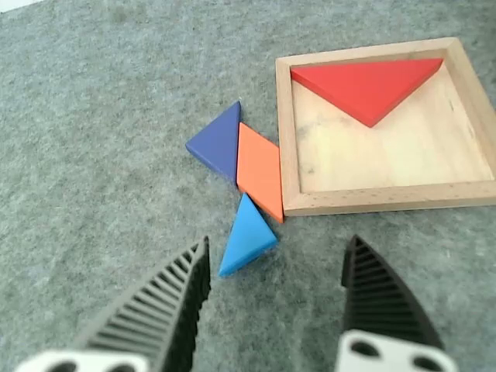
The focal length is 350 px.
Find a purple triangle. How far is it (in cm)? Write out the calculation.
Position in the image: (218, 143)
Opposite edges: (189, 139), (237, 143)
Apparent size = √((237 − 189)² + (143 − 139)²) = 48 px
Actual size ≈ 3.1 cm
Distance from the camera = focal length × actual size ÷ apparent size = 350 × 3.1 ÷ 48 = 22.6 cm
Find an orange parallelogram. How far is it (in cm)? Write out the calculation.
Position in the image: (259, 171)
Opposite edges: (237, 174), (279, 171)
Apparent size = √((279 − 237)² + (174 − 171)²) = 42 px
Actual size ≈ 2.5 cm
Distance from the camera = focal length × actual size ÷ apparent size = 350 × 2.5 ÷ 42 = 20.8 cm
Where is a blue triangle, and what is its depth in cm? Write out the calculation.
Position in the image: (246, 239)
Opposite edges: (229, 233), (272, 247)
Apparent size = √((272 − 229)² + (247 − 233)²) = 45 px
Actual size ≈ 2.3 cm
Distance from the camera = focal length × actual size ÷ apparent size = 350 × 2.3 ÷ 45 = 17.9 cm
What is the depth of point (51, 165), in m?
0.241
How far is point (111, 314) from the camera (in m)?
0.087
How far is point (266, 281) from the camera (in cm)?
17.7
